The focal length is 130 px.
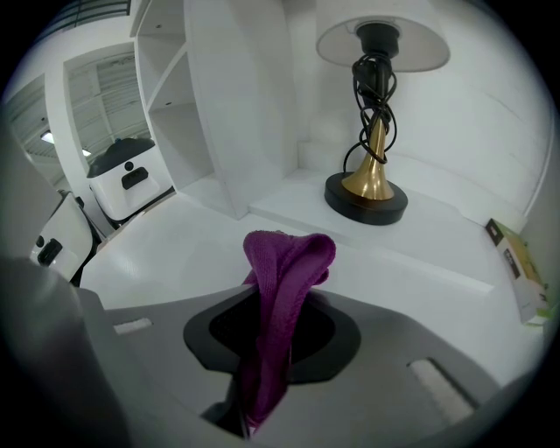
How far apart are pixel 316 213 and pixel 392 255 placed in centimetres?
11.0

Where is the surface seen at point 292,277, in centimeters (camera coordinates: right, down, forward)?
(0.9, 3.8, 8.2)

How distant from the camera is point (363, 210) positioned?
149 mm

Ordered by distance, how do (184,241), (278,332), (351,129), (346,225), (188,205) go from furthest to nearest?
(188,205), (351,129), (184,241), (346,225), (278,332)

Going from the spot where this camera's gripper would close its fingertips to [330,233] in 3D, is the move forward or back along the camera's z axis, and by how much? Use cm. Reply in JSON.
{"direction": "forward", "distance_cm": 4.9}

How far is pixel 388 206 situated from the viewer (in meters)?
0.141

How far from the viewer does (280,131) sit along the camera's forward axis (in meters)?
0.229

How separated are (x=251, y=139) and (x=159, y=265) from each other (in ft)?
0.766

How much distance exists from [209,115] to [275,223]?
6.42 inches

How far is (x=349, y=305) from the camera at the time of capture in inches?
2.49

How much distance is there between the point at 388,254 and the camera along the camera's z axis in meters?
0.122

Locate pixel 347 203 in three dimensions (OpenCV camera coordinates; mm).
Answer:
(90, -21, 159)

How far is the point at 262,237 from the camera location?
0.099m

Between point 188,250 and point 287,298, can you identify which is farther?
point 188,250

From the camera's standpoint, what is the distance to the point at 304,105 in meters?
0.245

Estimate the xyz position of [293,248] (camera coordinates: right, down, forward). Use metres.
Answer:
(0.011, 0.021, 0.094)

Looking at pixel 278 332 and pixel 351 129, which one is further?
pixel 351 129

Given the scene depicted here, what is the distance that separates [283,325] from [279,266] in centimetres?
3.8

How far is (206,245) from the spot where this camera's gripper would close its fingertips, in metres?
0.119

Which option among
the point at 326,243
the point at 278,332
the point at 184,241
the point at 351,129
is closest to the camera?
the point at 278,332

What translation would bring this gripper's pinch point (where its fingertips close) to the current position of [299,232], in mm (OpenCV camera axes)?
(35, -36, 68)

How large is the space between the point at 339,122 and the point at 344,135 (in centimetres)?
2.9

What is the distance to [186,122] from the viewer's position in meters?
0.276

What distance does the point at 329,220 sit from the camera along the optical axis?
0.169 meters

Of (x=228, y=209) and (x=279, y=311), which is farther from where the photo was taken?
(x=228, y=209)

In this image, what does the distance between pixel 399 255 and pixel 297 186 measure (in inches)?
7.70

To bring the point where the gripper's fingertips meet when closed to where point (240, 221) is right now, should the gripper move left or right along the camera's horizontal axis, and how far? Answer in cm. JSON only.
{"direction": "left", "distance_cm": 5.4}
